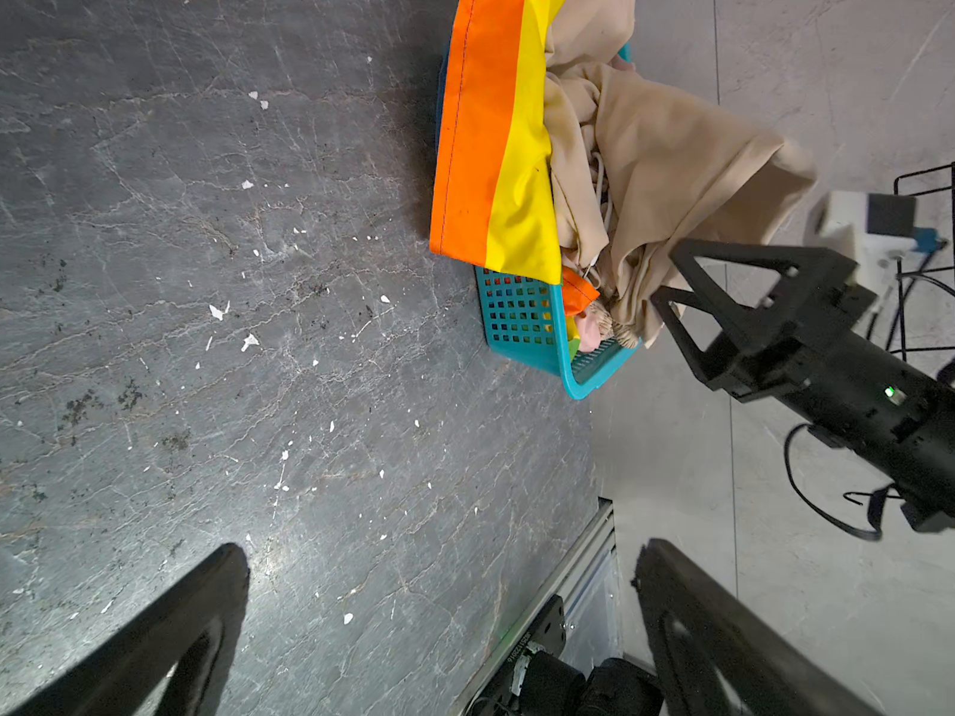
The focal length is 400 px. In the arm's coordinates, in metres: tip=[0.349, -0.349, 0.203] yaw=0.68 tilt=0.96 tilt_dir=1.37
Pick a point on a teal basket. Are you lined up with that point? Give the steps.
Teal basket: at (523, 304)
Spot straight below the gripper: (183, 465)
Error right in the picture ≈ 0.249 m
Error up in the picture ≈ 0.107 m
Picture right, in the arm's axes = (cos(yaw), sin(yaw)) = (cos(0.68), sin(0.68)) = (0.778, 0.629)
Picture up, in the arm's axes = (-sin(yaw), cos(yaw)) = (-0.629, 0.778)
Move = error right · picture right + error up · picture up = 0.249 · (0.778, 0.629) + 0.107 · (-0.629, 0.778) = (0.126, 0.240) m
Goal = tip + move = (0.349, -0.349) + (0.126, 0.240) = (0.475, -0.109) m
Distance to move = √(0.126² + 0.240²) = 0.271 m
Lined up (within 0.02 m)? 0.271 ≥ 0.02, so no
